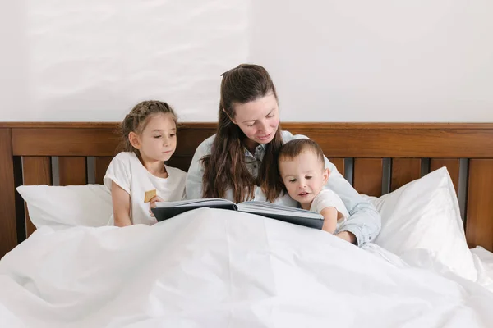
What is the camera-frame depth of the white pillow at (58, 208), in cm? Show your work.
Edge pixels: (27, 206), (111, 205)
Real span across the view ≈ 31.7 cm
Apparent span = √((111 - 27)² + (206 - 205)²) = 84 px
Focal length ≈ 480 px
Distance = focal length × real span / apparent span = 480 × 31.7 / 84 = 181.1 cm
